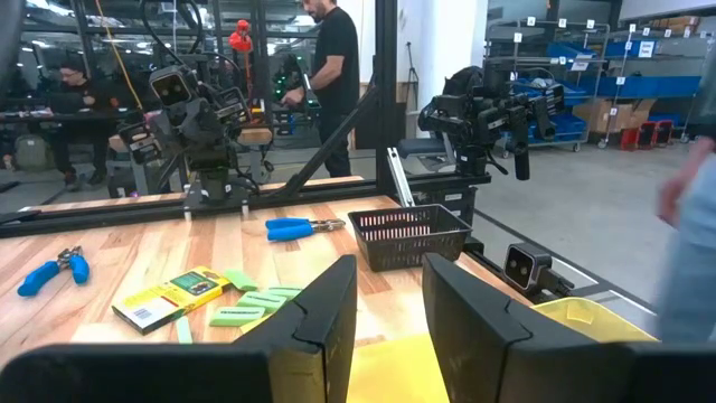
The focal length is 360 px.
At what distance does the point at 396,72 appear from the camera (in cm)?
75.3

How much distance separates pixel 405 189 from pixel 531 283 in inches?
14.60

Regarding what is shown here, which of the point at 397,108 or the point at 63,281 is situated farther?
the point at 397,108

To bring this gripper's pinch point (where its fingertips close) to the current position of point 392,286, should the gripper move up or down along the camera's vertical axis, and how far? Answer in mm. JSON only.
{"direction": "down", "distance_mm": 85}

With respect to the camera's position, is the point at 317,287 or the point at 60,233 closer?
the point at 317,287

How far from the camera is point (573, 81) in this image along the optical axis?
4809 millimetres

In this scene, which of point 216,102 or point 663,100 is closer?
point 216,102

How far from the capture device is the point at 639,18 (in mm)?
4425

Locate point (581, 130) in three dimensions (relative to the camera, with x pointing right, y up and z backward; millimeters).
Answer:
(3055, 1036, -4975)

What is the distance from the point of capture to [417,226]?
1.981 feet

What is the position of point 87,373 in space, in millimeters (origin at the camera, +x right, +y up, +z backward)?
(-27, -16, -35)

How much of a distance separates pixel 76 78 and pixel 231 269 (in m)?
3.908

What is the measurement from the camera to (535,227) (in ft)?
8.850

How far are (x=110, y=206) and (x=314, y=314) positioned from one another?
0.829 metres

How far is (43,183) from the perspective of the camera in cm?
364.0

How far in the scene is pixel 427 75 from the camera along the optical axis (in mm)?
4781

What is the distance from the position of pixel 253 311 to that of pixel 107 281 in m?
0.236

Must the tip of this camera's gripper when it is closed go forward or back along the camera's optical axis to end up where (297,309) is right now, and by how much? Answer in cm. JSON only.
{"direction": "back", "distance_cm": 4.0}

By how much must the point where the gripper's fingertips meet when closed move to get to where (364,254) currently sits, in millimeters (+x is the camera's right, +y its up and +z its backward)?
(-5, -53, -420)

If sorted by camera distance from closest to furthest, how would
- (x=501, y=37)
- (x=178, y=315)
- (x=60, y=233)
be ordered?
(x=178, y=315)
(x=60, y=233)
(x=501, y=37)

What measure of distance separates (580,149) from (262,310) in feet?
19.141

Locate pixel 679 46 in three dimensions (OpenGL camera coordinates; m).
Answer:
(3.953, 1.966, -4.445)

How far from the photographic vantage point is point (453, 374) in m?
0.081

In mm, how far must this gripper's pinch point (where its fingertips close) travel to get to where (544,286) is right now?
377

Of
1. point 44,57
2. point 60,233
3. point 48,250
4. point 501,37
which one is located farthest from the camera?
point 501,37

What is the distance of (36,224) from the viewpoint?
642mm

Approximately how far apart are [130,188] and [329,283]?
271.7 cm
